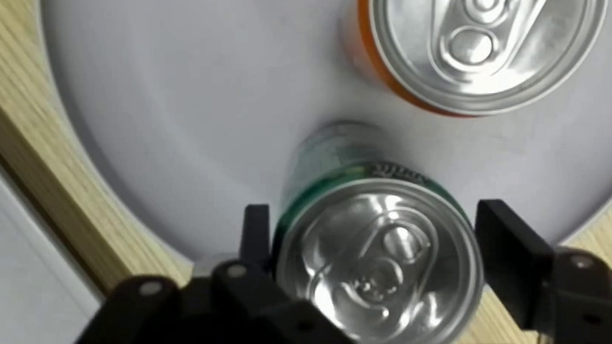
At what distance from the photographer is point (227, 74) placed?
0.23m

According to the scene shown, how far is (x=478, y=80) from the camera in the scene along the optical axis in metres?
0.14

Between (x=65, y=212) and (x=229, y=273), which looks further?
(x=65, y=212)

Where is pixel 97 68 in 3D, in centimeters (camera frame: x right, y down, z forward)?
(-9.1, -4.5, 23.1)

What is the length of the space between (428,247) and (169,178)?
0.14 m

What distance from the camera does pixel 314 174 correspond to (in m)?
0.17

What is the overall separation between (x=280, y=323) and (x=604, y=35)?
0.665 ft

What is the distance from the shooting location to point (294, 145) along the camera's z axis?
0.789ft

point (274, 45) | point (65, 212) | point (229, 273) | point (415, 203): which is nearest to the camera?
point (229, 273)

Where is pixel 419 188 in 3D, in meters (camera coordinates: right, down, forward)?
(0.030, 0.004, 0.144)

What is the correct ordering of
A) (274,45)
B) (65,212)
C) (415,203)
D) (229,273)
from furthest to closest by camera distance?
(65,212)
(274,45)
(415,203)
(229,273)

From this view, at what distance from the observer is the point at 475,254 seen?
0.484ft

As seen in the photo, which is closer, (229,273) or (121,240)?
(229,273)

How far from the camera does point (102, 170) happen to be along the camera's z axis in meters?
0.23

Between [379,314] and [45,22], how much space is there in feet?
0.59

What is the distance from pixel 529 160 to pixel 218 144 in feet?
0.45

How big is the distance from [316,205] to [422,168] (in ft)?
0.36

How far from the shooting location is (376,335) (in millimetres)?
152

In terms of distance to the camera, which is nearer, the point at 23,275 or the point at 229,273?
the point at 229,273

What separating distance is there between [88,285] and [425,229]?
0.543 ft

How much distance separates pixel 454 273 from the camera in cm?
14.9

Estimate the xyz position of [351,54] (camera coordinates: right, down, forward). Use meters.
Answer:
(0.019, -0.050, 0.232)

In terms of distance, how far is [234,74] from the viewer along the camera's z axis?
234 mm
